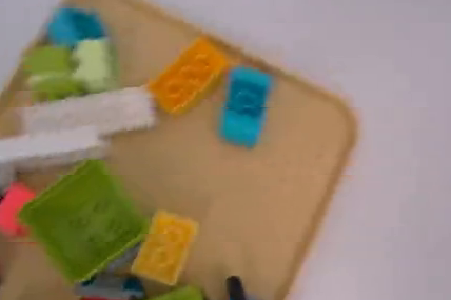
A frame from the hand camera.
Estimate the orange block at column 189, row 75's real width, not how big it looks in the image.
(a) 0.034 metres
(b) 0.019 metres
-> (a)
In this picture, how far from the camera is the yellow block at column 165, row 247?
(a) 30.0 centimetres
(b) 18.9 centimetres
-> (a)
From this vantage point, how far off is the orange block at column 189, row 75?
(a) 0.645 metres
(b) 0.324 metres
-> (b)
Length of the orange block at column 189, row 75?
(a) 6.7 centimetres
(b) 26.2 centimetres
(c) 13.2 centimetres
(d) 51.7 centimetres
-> (a)
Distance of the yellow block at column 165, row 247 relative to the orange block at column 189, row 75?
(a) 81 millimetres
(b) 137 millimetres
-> (b)
